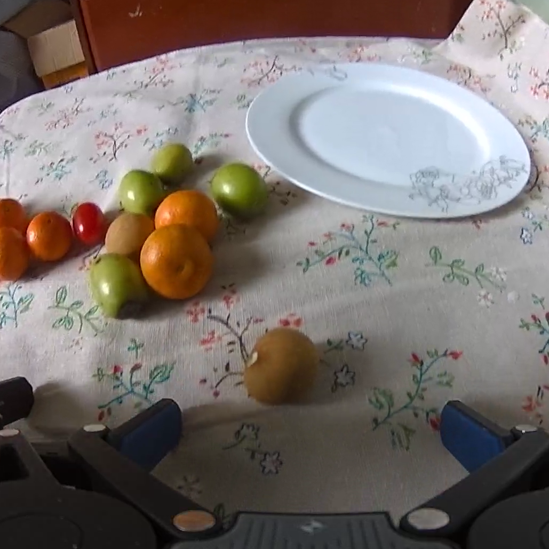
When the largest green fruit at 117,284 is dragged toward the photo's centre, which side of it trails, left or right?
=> left
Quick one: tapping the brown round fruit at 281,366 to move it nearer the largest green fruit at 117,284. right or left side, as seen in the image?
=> right
